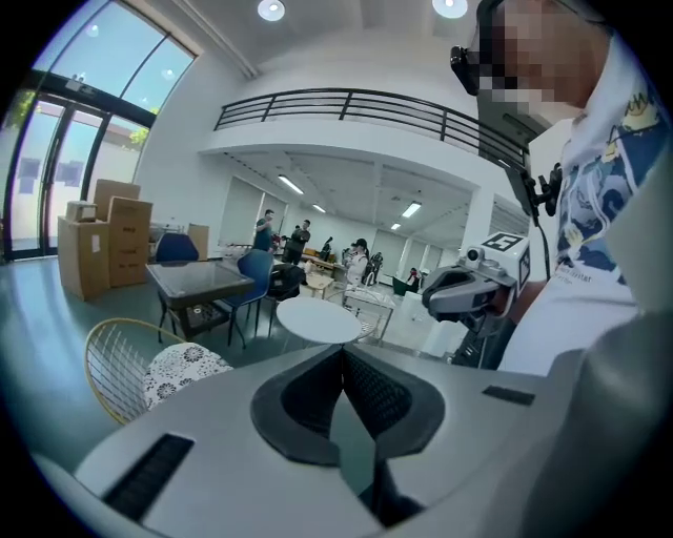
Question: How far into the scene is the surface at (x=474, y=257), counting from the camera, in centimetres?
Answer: 22 cm

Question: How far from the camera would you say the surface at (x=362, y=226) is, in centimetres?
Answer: 402 cm

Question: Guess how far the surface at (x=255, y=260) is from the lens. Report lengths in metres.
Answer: 1.49 m

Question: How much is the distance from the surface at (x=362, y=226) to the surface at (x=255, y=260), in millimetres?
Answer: 3101 mm

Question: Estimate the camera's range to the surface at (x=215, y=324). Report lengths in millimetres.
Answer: 978 mm

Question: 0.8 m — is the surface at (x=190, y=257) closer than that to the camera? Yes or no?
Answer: No

